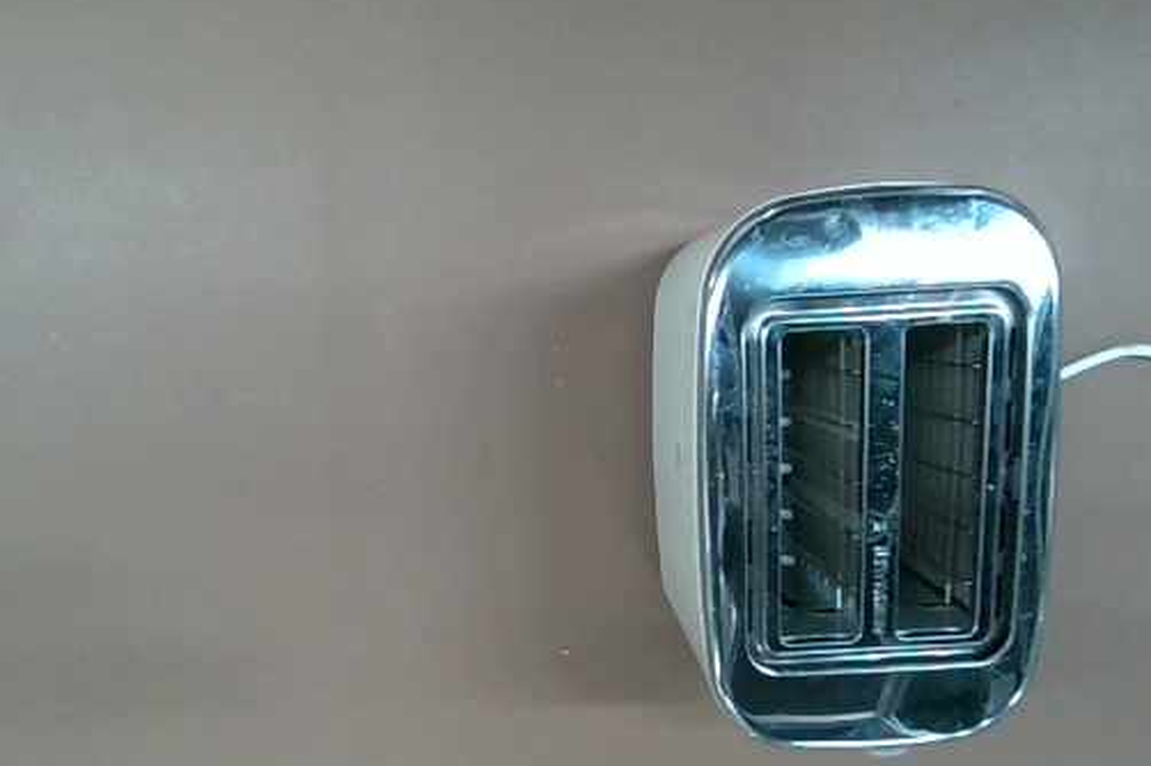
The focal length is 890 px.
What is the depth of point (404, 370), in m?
0.548
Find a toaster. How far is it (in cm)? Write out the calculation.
Position in the image: (858, 349)
Opposite edges: (856, 186), (856, 746)
Size in pixels = 746 - 186 = 560 px
Actual size ≈ 24.3 cm
Distance from the camera = focal length * actual size / size in pixels = 890 * 24.3 / 560 = 38.6 cm
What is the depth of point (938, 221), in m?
0.358
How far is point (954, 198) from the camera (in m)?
0.358
